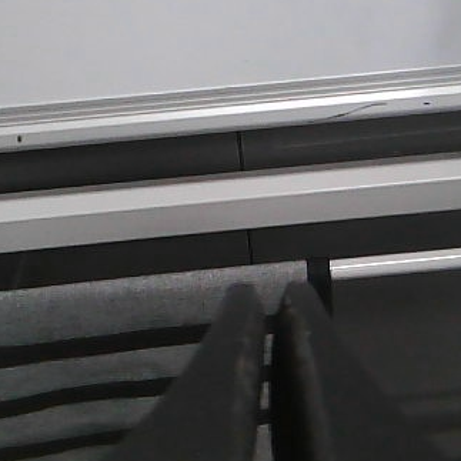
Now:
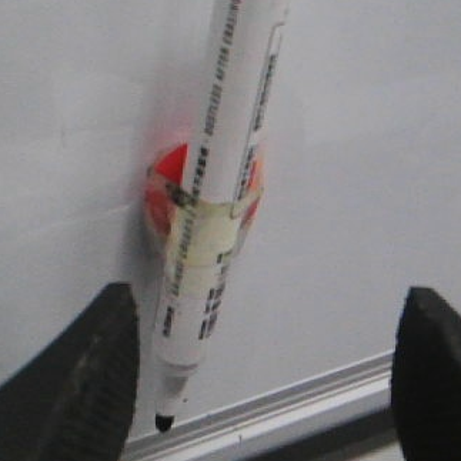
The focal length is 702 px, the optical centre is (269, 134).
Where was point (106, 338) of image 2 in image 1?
on the gripper
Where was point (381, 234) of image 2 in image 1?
out of view
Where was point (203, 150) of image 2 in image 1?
out of view
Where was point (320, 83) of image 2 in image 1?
out of view
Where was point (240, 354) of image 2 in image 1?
out of view
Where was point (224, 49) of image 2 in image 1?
out of view
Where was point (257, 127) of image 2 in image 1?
out of view
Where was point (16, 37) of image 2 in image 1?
out of view
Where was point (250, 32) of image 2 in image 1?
out of view
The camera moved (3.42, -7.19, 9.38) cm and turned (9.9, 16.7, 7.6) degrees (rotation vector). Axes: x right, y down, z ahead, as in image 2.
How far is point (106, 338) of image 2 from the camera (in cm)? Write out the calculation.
Same point in image 1: it moves with the camera, so can't triangulate
Depth by eye ≈ 9.2 cm
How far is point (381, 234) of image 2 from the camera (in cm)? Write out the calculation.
Same point in image 1: out of view, so can't triangulate
Depth by eye ≈ 21.3 cm
